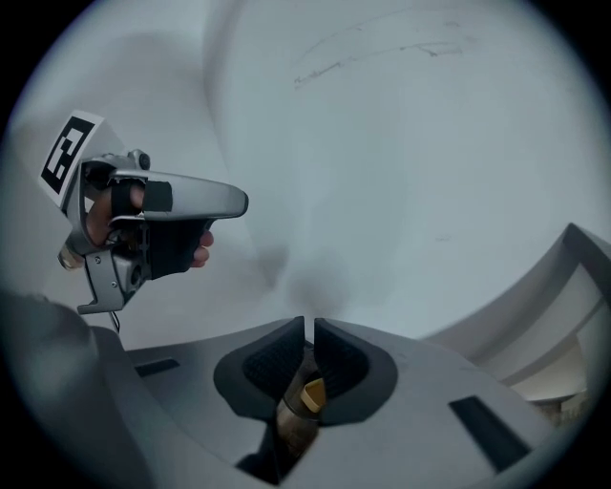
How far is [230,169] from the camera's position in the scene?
29.6 cm

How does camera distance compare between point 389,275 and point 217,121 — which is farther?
point 217,121

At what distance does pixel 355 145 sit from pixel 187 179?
163 millimetres

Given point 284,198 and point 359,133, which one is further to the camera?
point 284,198

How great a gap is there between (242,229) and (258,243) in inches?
2.40

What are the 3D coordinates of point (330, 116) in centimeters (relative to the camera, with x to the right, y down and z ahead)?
(2.8, -14.8, 13.5)

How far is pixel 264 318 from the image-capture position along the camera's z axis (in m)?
0.441

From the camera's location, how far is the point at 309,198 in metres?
0.213

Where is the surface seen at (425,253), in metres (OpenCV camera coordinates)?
(0.147, 0.012, 0.150)

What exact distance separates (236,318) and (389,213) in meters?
0.460

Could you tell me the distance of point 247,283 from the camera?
401 mm

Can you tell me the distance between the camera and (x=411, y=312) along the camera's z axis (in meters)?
0.195

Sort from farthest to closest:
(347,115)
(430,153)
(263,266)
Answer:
(263,266) → (347,115) → (430,153)

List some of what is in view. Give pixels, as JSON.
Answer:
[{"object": "container", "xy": [314, 395]}]

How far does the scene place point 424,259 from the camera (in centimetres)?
15.3

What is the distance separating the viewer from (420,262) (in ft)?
0.517

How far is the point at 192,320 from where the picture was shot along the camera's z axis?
0.296 meters

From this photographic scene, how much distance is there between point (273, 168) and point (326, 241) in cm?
15.1
